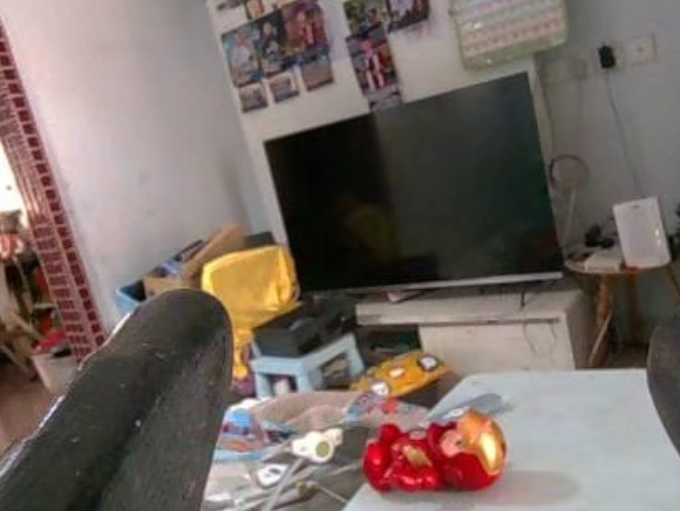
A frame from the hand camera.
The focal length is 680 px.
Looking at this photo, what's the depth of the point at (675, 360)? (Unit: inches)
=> 3.6in
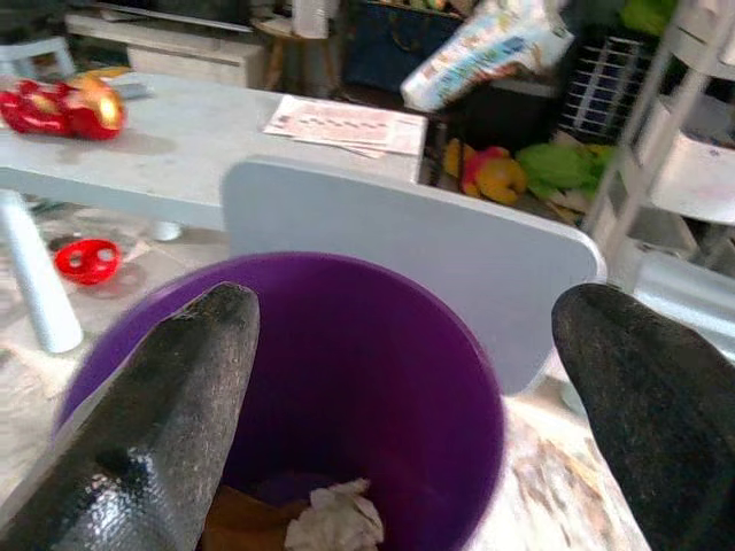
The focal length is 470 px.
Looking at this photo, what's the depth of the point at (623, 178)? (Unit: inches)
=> 48.1in
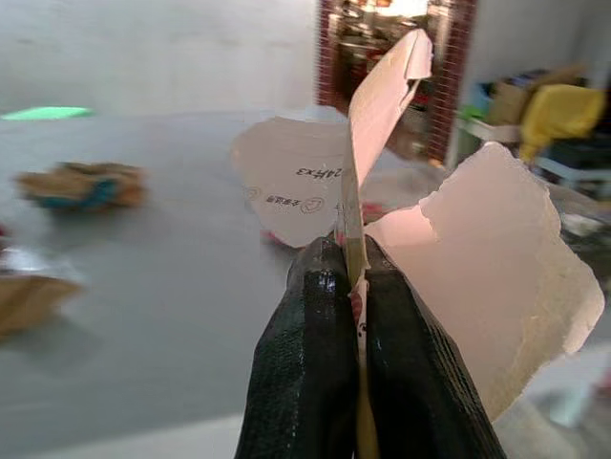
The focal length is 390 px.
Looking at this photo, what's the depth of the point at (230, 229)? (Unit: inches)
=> 15.5in
